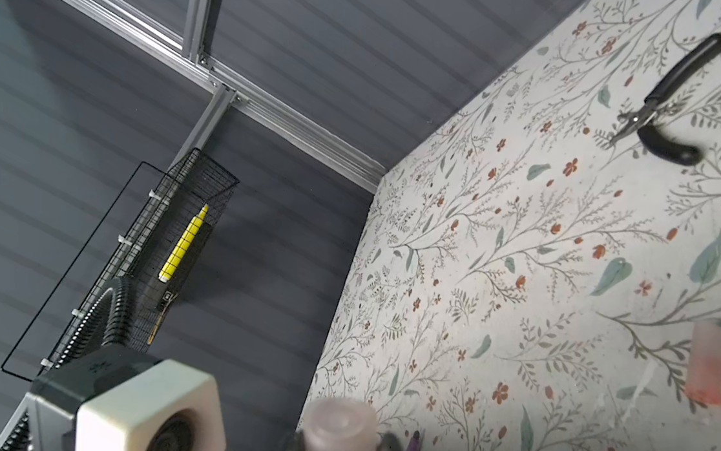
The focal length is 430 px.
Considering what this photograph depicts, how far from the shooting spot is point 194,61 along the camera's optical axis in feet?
2.809

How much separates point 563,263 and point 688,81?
156 mm

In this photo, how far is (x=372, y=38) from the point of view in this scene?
71.4cm

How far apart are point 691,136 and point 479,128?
326 millimetres

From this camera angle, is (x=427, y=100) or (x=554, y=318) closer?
(x=554, y=318)

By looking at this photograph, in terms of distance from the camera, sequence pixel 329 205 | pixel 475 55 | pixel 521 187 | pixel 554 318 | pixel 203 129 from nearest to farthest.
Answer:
pixel 554 318
pixel 521 187
pixel 475 55
pixel 203 129
pixel 329 205

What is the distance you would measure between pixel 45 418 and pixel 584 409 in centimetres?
29.4

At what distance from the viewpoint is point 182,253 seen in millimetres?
618

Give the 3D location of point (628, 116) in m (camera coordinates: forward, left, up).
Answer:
(0.368, -0.223, 0.086)

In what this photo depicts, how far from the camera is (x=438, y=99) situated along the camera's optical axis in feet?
2.548

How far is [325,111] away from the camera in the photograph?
2.949ft

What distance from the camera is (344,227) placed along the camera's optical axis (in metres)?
0.933

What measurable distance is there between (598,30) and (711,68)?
6.81 inches

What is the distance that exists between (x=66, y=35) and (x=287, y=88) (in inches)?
16.54

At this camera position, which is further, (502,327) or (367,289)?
(367,289)

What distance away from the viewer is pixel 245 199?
33.50 inches

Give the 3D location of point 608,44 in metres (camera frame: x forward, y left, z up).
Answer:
(0.443, -0.249, 0.172)

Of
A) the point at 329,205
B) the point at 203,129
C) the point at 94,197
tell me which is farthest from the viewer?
the point at 329,205

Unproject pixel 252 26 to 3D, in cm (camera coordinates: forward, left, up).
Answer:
(77.4, 19.8, 34.1)

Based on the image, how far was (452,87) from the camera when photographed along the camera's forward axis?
29.38 inches

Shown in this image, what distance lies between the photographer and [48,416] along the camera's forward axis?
0.117m

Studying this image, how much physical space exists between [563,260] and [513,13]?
15.48 inches

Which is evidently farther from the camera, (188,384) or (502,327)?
(502,327)
